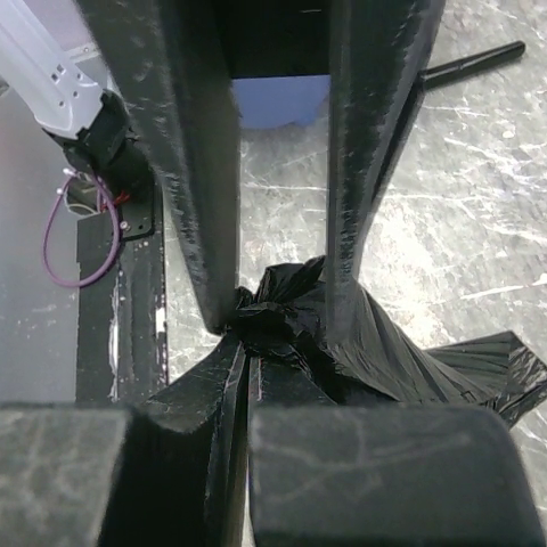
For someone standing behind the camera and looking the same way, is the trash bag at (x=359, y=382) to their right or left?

Right.

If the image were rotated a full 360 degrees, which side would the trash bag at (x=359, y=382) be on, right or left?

Right.

